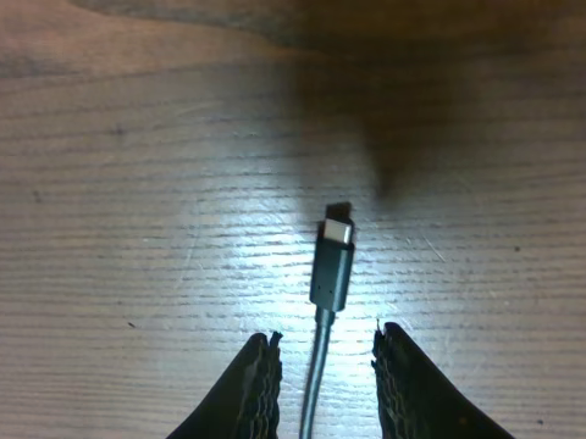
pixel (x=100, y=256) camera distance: 137 mm
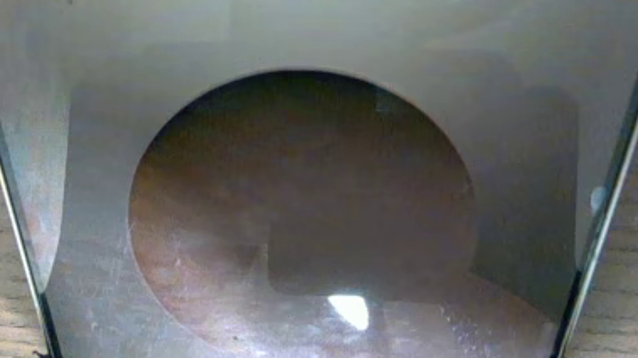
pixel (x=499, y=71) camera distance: 66 mm
